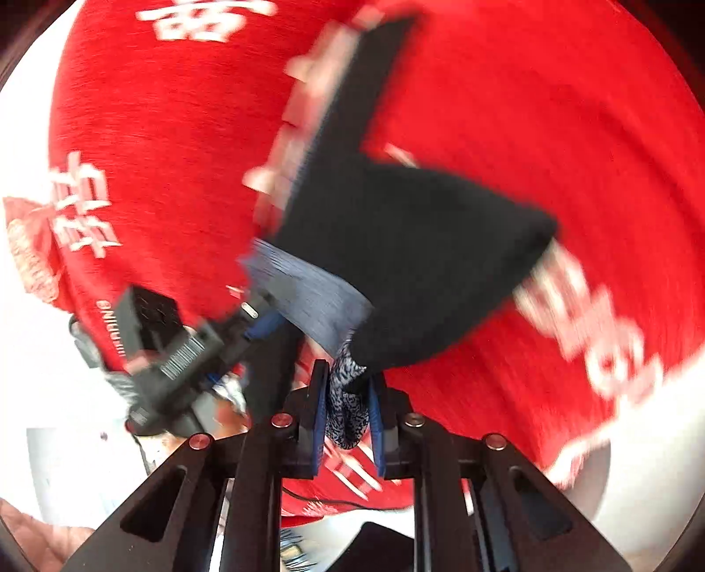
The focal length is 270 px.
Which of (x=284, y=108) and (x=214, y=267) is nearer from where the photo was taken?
(x=284, y=108)

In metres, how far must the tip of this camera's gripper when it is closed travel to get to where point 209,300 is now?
0.514

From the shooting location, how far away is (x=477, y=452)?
0.064 metres

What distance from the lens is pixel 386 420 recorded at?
0.081 meters

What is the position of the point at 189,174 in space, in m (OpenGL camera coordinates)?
(-0.253, 0.198, -0.342)

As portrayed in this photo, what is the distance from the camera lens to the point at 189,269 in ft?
1.543

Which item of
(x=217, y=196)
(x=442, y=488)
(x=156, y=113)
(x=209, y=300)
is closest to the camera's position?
(x=442, y=488)

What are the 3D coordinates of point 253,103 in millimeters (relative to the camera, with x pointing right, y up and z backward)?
(-138, 281, -296)

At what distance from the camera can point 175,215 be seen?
15.07 inches

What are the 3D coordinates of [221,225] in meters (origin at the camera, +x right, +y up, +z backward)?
(-0.224, 0.130, -0.424)

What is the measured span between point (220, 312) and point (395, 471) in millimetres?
594

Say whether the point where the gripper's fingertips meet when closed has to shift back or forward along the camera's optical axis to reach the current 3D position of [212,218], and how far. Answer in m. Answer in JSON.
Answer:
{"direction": "forward", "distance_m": 0.280}

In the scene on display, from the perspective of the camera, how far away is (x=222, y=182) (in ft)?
1.216

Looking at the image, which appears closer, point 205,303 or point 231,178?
point 231,178

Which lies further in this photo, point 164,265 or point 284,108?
point 164,265

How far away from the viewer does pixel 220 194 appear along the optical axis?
0.383 meters

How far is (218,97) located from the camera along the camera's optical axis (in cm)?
27.1

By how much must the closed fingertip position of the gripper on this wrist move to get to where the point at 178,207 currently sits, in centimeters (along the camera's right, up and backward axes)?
(-29.2, 19.4, -24.5)

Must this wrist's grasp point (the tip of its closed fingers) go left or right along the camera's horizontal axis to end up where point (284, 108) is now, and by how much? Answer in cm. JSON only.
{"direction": "left", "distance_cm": 9.6}

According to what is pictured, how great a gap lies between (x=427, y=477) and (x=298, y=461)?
0.122 feet

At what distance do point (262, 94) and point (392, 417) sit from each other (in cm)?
41.5

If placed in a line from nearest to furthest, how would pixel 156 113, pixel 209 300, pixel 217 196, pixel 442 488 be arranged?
pixel 442 488
pixel 156 113
pixel 217 196
pixel 209 300

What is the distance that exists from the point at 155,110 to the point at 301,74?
8.85 inches

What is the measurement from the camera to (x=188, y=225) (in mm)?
405

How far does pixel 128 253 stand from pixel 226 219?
0.799 feet

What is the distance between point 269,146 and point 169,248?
0.266m

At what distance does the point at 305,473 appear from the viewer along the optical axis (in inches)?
2.69
